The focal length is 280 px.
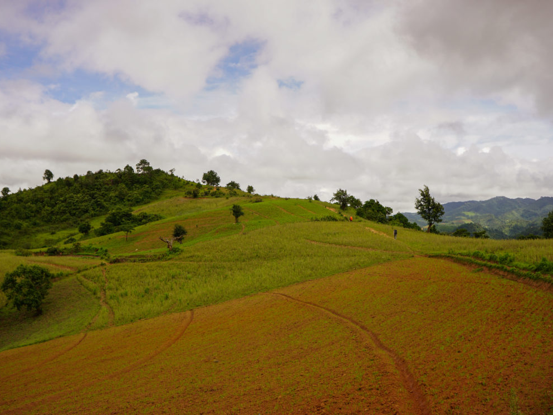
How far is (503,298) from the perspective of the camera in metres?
11.3

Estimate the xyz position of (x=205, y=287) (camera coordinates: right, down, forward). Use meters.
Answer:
(-4.98, 5.65, 19.70)

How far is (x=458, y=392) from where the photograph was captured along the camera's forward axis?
6.26 metres

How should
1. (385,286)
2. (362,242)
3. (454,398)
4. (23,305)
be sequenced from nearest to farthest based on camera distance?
(454,398) < (385,286) < (23,305) < (362,242)

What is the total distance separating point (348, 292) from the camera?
1518cm

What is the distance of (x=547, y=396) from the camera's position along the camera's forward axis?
5747mm

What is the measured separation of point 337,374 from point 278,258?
18762mm

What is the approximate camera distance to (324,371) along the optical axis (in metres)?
7.78

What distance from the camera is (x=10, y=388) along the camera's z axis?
963 cm

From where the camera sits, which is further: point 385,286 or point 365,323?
point 385,286

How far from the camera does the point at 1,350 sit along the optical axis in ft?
46.5

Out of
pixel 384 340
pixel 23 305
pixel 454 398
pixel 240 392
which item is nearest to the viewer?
pixel 454 398

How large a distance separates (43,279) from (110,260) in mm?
11514

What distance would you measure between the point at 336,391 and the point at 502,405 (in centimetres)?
341

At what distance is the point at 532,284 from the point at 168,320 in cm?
1753

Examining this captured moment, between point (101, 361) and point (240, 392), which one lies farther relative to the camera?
point (101, 361)

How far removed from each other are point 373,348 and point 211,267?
1857cm

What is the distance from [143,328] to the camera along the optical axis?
14132 mm

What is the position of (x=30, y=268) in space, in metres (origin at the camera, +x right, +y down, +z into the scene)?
(-16.99, 4.23, 19.35)

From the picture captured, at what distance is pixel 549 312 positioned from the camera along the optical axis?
9.51m

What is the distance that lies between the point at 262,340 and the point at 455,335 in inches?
255

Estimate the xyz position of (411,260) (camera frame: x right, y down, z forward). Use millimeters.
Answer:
(9980, 3990, 20635)

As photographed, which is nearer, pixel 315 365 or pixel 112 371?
pixel 315 365
